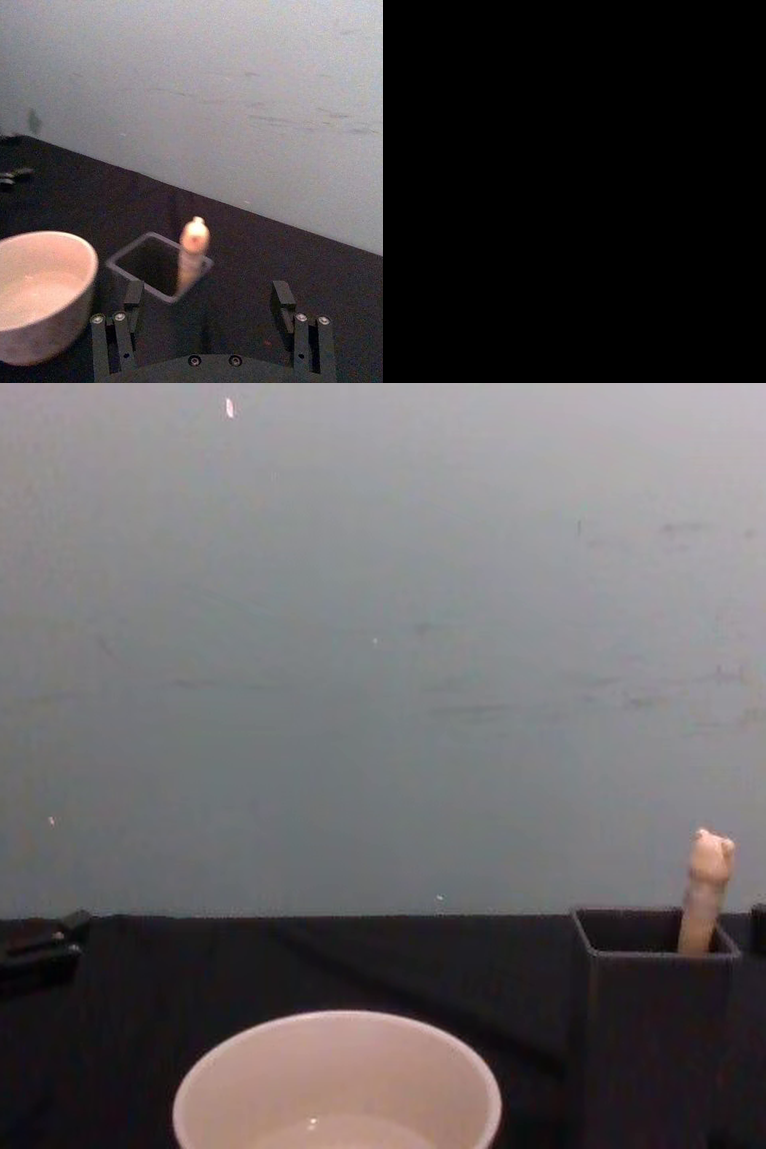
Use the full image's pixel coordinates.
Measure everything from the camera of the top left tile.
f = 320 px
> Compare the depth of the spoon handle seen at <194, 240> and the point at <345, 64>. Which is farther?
The point at <345, 64> lies farther out.
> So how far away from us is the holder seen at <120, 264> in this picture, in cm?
Somewhere near 23.7 cm.
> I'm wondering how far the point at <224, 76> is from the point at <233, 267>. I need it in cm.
Roughly 27.9 cm in a straight line.
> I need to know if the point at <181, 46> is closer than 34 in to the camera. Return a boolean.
True
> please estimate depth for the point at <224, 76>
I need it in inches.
It's about 18.5 in away.
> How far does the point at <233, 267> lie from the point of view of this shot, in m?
It's about 0.407 m away.
